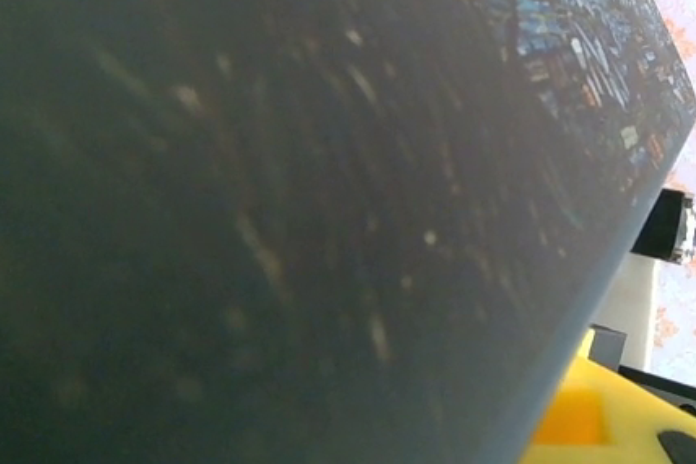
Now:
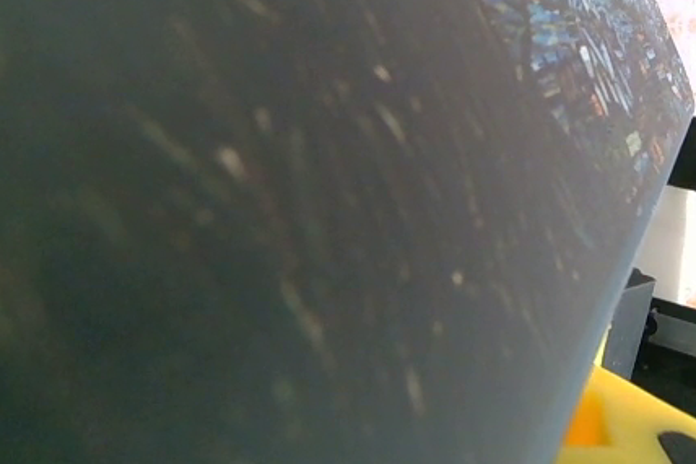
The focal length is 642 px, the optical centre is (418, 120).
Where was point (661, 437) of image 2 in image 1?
on the gripper
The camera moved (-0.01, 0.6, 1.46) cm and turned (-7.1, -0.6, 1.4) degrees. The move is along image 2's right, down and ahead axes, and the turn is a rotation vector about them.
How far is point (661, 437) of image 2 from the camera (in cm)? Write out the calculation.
In image 1: it moves with the camera, so can't triangulate
Estimated depth: about 6.2 cm
